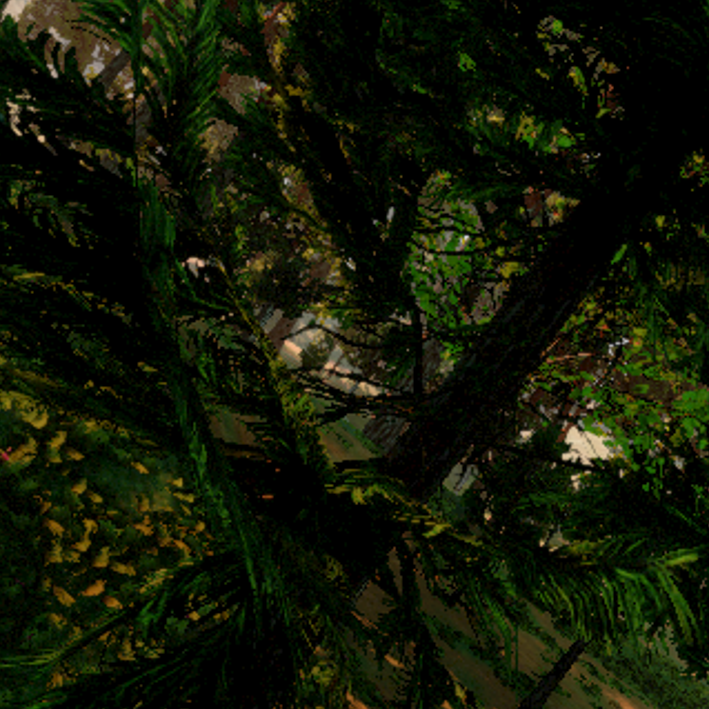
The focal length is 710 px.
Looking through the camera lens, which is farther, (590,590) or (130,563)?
(130,563)

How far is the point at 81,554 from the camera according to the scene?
7477mm

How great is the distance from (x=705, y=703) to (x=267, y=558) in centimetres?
3603

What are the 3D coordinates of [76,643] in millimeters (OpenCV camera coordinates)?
(-804, 846, 2002)

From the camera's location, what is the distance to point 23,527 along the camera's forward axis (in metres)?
6.96

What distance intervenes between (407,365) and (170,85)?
406cm

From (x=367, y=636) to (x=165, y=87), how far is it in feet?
5.51

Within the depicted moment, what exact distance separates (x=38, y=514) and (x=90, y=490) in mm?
795

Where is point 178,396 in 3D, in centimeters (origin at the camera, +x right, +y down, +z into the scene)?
(-28, 7, 115)

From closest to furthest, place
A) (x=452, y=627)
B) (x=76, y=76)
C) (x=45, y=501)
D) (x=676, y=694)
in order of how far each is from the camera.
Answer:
(x=76, y=76) → (x=45, y=501) → (x=452, y=627) → (x=676, y=694)

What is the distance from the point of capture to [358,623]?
2165 mm

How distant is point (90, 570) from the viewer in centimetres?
745

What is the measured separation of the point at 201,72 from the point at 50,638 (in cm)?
614

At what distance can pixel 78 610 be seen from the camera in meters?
7.01

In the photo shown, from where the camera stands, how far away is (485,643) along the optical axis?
1916cm

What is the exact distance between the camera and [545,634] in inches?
1003

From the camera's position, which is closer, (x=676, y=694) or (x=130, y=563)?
(x=130, y=563)

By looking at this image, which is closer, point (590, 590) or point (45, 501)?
point (590, 590)

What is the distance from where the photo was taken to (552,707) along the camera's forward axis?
17.6 metres

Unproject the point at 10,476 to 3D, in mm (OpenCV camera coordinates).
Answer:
(-3469, 1272, 7137)

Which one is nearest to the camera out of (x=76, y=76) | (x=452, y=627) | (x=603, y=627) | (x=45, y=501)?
(x=76, y=76)

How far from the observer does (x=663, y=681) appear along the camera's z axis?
30305 mm

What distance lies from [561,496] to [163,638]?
554cm
